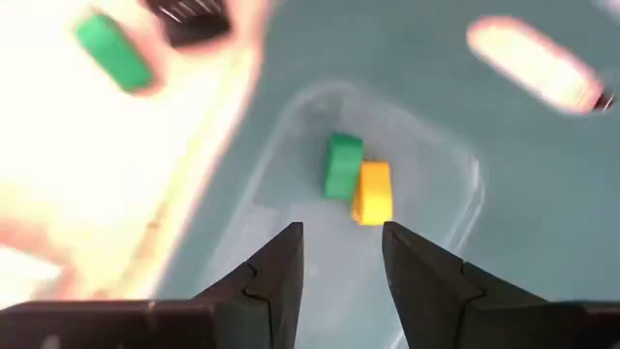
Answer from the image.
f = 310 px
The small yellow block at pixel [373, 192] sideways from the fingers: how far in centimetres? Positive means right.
2.4
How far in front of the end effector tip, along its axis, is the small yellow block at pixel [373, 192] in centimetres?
6.8
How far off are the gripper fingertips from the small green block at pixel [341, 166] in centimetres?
7.3
